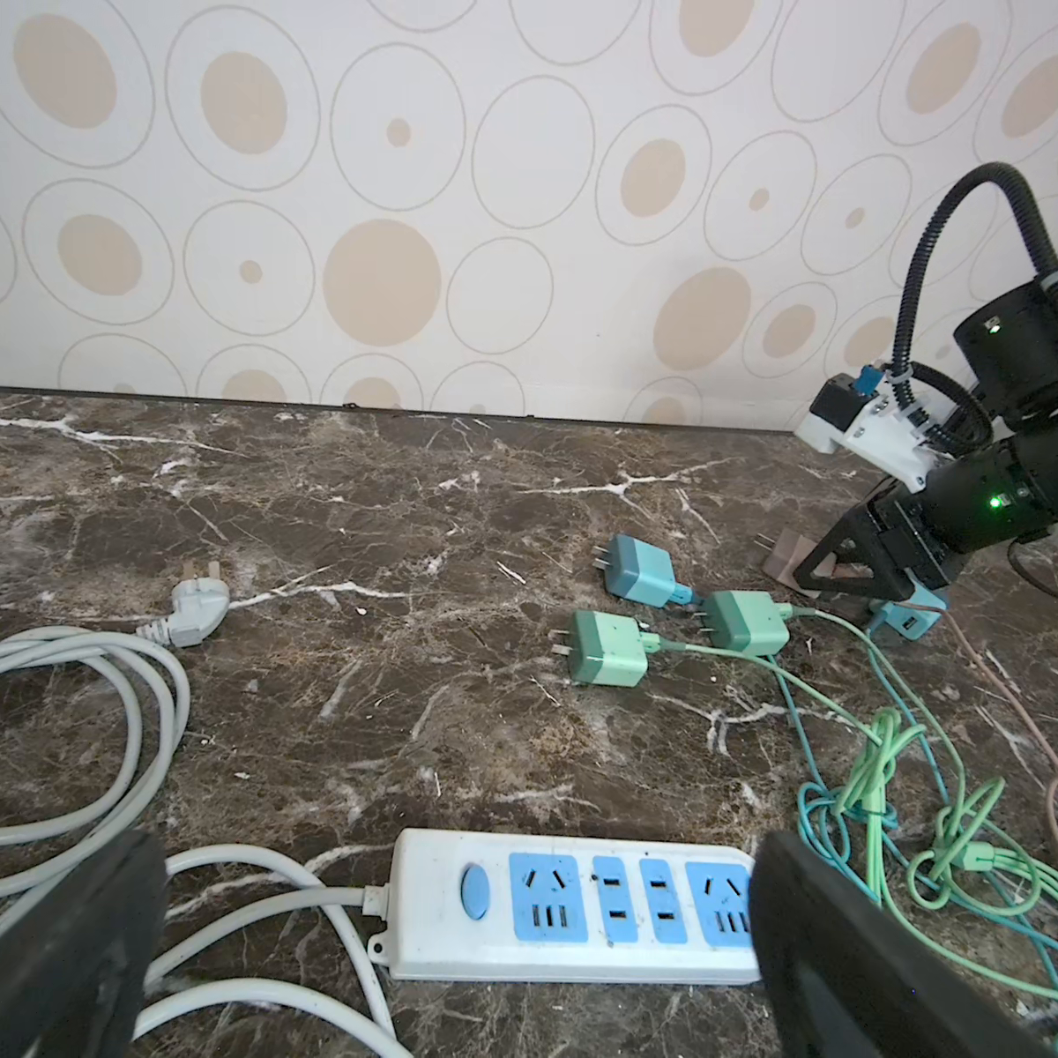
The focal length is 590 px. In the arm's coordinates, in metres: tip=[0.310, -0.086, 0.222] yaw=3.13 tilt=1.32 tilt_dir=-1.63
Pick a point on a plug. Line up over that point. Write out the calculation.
Plug: pixel (200, 592)
Where the gripper would land: below the picture
Offset right in the picture ≈ -0.113 m
Offset up in the picture ≈ 0.204 m
Picture right, in the arm's axes = (cos(yaw), sin(yaw)) = (cos(3.13), sin(3.13)) = (-1.000, 0.012)
Picture up, in the arm's axes = (-sin(yaw), cos(yaw)) = (-0.012, -1.000)
Move = offset right × picture right + offset up × picture up = -0.113 × (-1.000, 0.012) + 0.204 × (-0.012, -1.000) = (0.111, -0.205) m
New position = tip + move = (0.310, -0.086) + (0.111, -0.205) = (0.421, -0.291) m
Distance to move = √(0.111² + (-0.205)²) = 0.233 m
Lined up already (within 0.02 m)? 0.233 ≥ 0.02, so no
